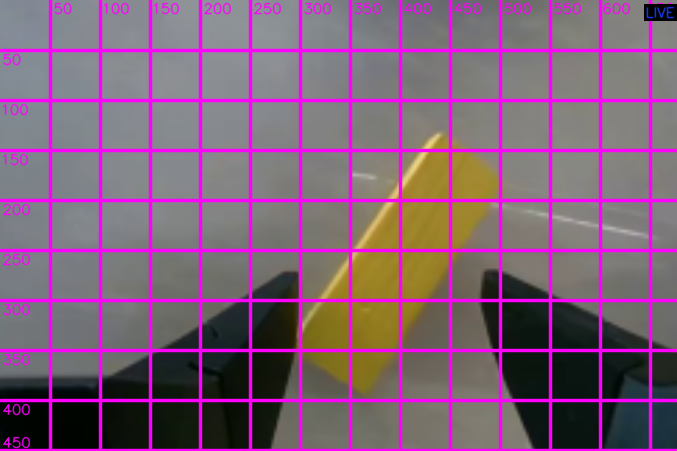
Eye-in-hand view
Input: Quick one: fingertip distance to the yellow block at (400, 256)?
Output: 12 millimetres
